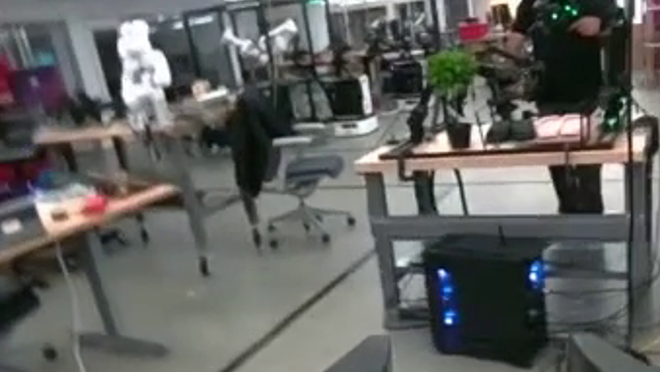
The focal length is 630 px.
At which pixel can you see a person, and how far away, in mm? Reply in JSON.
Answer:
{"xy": [571, 16], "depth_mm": 2834}

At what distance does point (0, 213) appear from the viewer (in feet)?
8.481

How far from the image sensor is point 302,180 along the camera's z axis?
4.505 m

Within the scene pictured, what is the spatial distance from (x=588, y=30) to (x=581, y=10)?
4.12 inches

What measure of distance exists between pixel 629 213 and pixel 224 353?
6.395ft

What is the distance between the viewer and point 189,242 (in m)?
4.887

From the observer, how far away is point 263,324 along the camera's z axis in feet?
10.723

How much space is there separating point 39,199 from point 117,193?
386 millimetres

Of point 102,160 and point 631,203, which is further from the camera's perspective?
point 102,160

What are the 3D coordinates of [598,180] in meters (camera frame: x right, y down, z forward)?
(1.254, -0.031, 2.816)

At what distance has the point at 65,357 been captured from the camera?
10.918 ft

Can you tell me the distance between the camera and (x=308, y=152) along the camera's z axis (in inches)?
183.34

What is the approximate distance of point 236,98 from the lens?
171.60 inches

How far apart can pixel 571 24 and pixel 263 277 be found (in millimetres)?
2262

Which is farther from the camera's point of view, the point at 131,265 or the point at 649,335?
the point at 131,265

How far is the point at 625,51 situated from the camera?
2.720m

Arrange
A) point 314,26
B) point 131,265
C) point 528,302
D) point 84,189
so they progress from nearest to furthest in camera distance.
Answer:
point 528,302 → point 84,189 → point 131,265 → point 314,26

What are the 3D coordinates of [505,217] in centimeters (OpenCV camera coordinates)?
(73.2, 12.9, 255.4)
